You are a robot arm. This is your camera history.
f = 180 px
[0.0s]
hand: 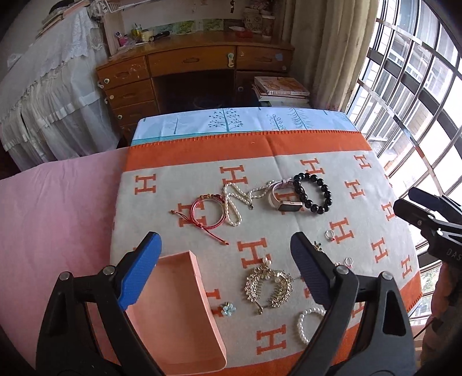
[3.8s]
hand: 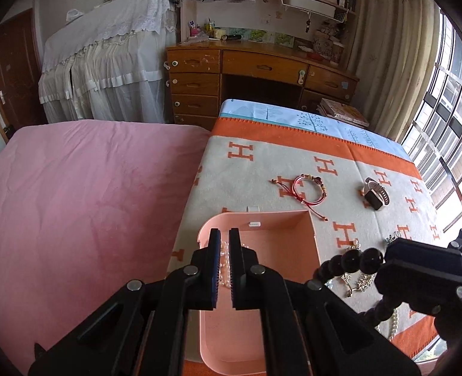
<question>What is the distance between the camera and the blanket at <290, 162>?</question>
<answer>0.329 metres</answer>
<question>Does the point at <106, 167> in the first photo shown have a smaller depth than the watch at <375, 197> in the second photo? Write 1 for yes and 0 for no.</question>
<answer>0</answer>
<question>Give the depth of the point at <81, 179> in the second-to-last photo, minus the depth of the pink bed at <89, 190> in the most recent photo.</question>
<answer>0.065 metres</answer>
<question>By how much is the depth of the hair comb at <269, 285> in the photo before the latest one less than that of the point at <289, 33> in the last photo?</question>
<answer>0.791 metres</answer>
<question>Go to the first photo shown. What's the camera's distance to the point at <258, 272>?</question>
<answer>0.240 metres</answer>
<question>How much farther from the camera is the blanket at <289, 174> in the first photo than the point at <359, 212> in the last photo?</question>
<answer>0.073 metres</answer>
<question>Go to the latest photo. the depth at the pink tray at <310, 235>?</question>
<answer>0.197 metres</answer>
